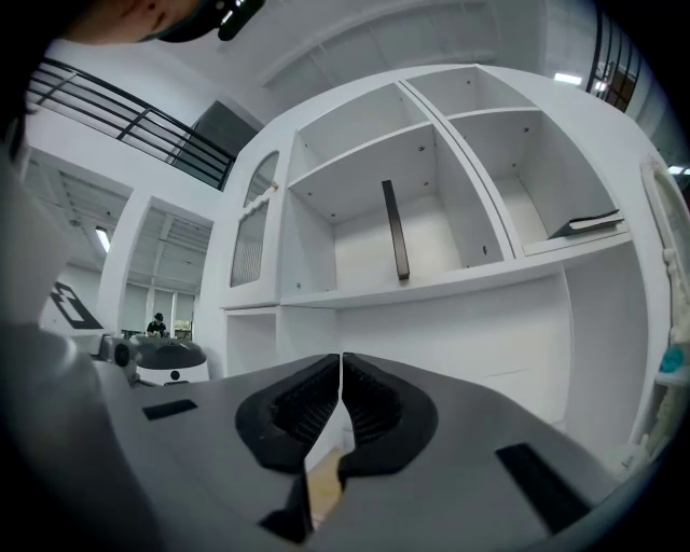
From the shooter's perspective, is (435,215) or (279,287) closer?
(279,287)

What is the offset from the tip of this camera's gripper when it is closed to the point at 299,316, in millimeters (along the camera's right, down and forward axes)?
(-96, 49, 263)

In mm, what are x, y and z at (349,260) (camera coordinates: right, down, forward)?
(24, -45, 552)

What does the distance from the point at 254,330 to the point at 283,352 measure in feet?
0.919

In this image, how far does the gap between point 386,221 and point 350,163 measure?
0.743ft

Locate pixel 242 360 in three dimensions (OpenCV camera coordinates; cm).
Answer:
(-33.0, 28.6, 44.5)

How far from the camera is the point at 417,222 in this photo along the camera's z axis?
1.514 ft

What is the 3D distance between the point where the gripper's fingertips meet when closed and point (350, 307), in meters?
0.401

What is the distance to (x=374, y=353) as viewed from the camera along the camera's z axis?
44.3 cm

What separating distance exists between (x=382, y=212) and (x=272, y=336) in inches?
23.70

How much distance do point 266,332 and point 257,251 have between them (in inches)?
12.60

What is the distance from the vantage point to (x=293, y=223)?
0.413 m

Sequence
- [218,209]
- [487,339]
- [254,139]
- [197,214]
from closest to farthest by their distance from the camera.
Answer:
1. [487,339]
2. [197,214]
3. [218,209]
4. [254,139]

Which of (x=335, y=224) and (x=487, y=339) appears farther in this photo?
(x=335, y=224)

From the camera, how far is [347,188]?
43.4 centimetres

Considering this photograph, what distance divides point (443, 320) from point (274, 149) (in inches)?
32.21

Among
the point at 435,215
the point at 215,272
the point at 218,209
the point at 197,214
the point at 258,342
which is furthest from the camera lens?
the point at 218,209

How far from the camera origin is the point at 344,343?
49.5 cm

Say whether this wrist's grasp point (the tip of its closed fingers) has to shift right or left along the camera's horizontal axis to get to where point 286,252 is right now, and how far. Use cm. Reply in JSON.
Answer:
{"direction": "left", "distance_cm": 12.7}

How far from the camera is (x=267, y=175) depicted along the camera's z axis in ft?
1.609

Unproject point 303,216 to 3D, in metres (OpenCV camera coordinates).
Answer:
(-0.116, -0.169, 0.457)

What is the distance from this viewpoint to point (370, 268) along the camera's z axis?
510 mm

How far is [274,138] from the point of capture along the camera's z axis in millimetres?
1284

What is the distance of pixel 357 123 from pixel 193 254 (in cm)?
338.7

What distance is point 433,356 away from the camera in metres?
0.366

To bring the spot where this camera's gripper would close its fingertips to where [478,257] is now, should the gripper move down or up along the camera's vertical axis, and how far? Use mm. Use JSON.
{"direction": "up", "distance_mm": 83}
